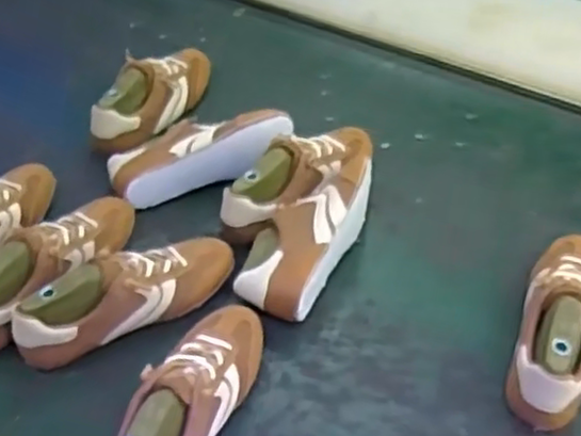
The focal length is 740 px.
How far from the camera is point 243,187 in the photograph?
2.659 ft

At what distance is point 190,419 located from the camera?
605 millimetres

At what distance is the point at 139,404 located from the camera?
0.61 metres

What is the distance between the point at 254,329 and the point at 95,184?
1.279 ft

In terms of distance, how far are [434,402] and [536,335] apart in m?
0.11

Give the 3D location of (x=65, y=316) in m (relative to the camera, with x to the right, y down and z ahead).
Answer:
(-0.215, 0.094, 0.690)

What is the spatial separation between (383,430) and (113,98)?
0.53 meters

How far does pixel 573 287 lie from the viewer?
0.71 meters

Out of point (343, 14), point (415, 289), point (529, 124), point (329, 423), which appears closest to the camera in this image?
point (329, 423)

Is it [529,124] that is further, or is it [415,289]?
[529,124]

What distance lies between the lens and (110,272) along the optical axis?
70.3cm

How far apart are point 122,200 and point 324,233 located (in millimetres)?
251

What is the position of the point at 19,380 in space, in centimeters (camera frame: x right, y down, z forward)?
(-26.8, 16.1, 71.1)

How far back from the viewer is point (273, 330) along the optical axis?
2.484 ft

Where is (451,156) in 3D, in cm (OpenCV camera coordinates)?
(21.1, -8.2, 99.1)

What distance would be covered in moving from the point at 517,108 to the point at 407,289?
0.37m

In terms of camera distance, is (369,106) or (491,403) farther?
(369,106)

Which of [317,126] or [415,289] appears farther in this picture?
[317,126]

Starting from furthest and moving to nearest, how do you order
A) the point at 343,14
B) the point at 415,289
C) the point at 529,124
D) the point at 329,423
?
the point at 343,14, the point at 529,124, the point at 415,289, the point at 329,423

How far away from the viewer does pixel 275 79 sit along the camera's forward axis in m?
1.11

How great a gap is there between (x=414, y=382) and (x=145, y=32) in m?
0.75

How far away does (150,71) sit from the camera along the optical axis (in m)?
0.97

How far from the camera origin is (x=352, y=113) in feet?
3.48
